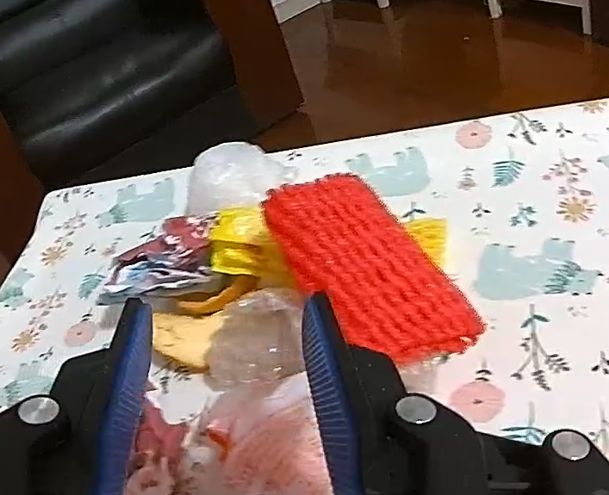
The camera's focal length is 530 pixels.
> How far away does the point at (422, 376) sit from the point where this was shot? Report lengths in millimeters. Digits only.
218
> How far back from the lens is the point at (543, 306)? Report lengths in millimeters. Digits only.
233
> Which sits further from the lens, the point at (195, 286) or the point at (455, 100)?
point at (455, 100)
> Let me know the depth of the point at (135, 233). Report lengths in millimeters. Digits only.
366
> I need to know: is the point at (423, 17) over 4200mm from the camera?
no
